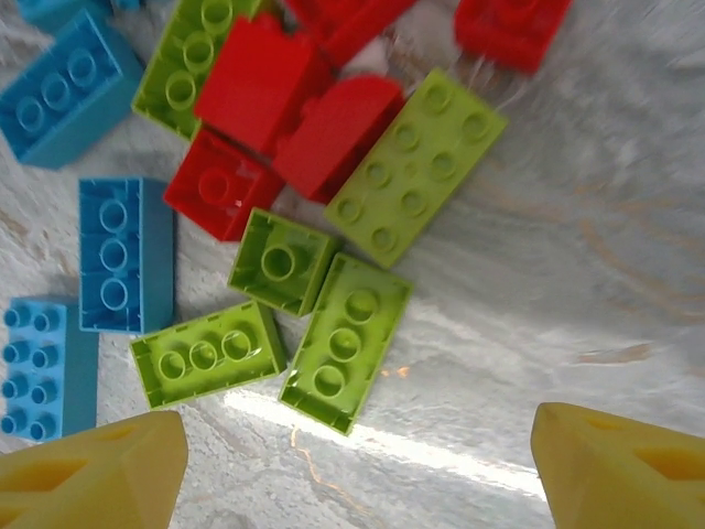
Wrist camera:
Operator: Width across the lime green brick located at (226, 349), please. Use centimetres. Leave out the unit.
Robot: 3.1
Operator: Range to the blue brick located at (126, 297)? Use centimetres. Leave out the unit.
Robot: 17.4
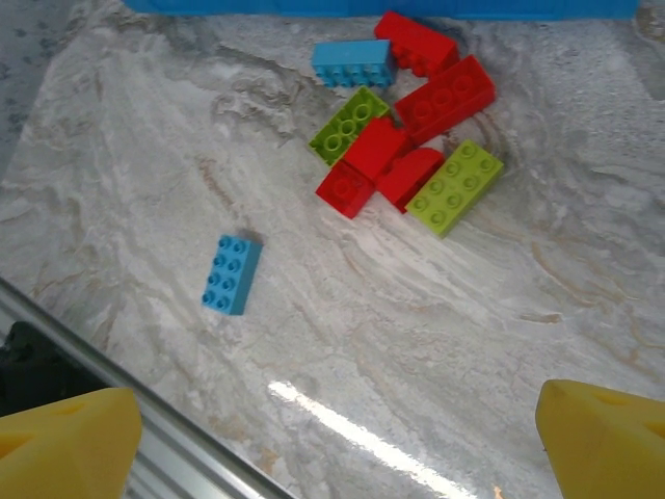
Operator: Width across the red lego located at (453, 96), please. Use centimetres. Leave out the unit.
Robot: 3.6
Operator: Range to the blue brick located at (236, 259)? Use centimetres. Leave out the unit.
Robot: 33.9
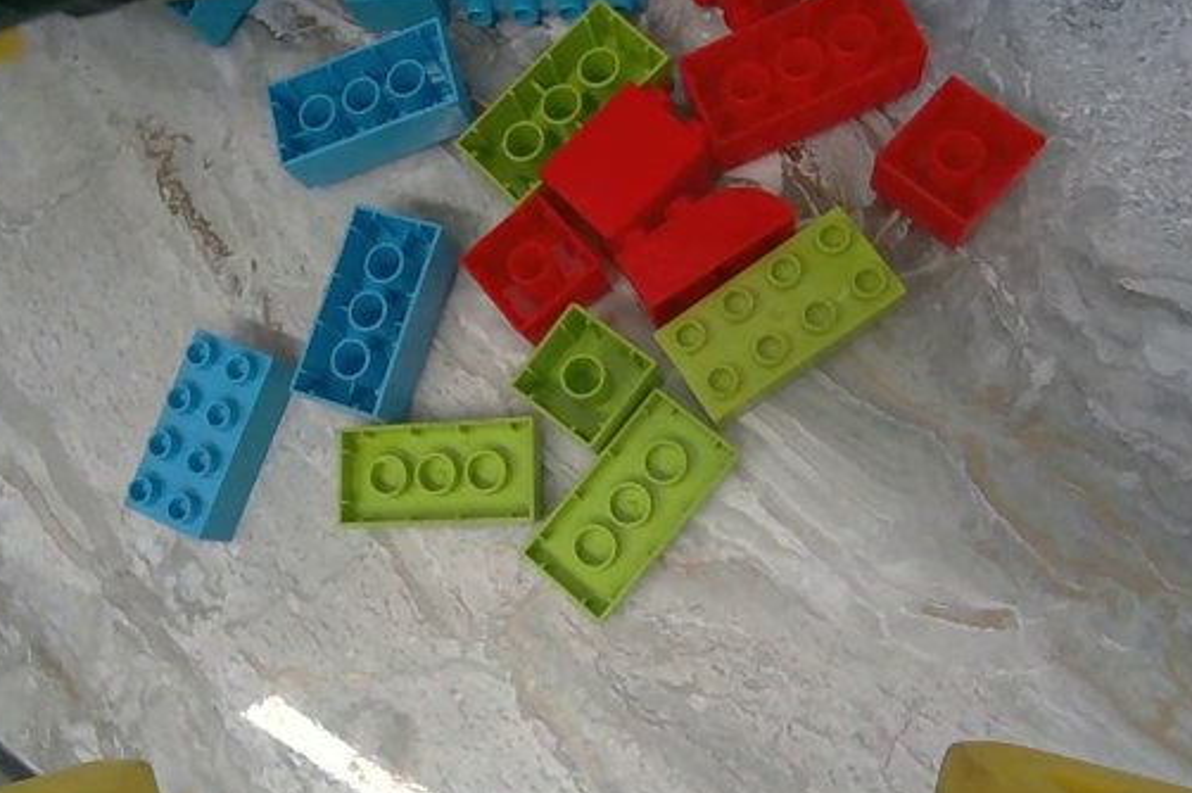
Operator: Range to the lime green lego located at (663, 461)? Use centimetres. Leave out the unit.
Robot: 27.3
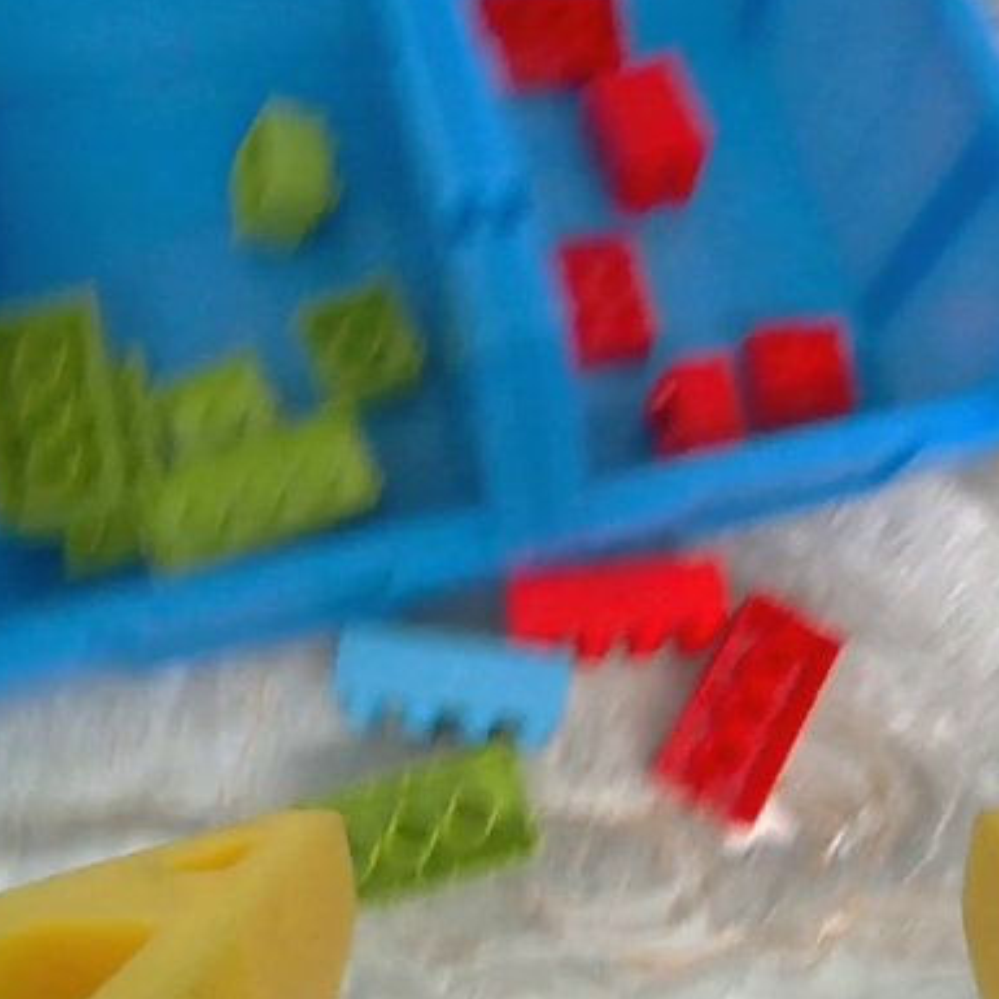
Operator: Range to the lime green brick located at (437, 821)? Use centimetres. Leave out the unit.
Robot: 27.1
